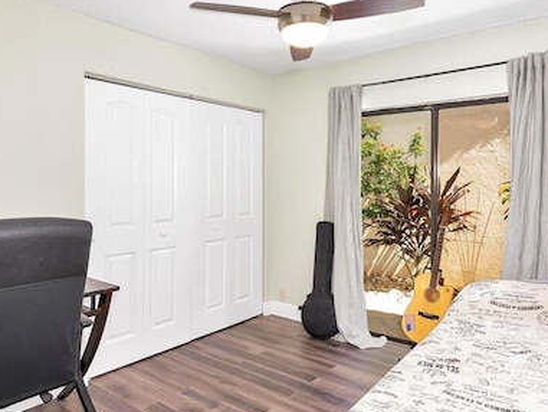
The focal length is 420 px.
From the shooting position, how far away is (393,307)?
3.99m

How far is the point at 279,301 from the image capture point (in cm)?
447

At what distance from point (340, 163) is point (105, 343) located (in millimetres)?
2338

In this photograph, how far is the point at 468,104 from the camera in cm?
331

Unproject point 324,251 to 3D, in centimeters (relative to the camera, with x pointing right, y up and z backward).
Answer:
(47, -40, -389)

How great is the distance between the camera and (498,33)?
3002 millimetres

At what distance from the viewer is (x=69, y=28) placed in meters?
2.83

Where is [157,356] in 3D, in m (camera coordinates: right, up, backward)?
(-0.91, -1.18, -3.50)

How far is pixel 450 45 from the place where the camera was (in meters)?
3.24

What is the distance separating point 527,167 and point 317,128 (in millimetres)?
1886

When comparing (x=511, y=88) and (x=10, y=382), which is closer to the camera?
(x=10, y=382)

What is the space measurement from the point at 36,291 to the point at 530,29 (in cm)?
340

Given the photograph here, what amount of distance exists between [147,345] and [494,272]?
278 centimetres

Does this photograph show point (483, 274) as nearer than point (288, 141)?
Yes

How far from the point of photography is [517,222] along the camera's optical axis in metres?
2.89

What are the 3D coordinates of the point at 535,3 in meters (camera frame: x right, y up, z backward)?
(1.70, 1.31, -2.58)

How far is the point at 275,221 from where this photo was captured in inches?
176

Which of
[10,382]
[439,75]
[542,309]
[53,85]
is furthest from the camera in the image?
[439,75]

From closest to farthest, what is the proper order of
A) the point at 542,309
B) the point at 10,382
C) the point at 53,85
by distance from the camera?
the point at 10,382 < the point at 542,309 < the point at 53,85

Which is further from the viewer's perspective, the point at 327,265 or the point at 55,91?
the point at 327,265

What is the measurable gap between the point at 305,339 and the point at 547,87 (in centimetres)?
273

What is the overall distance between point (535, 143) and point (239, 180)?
8.33 feet

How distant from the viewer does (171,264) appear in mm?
3617
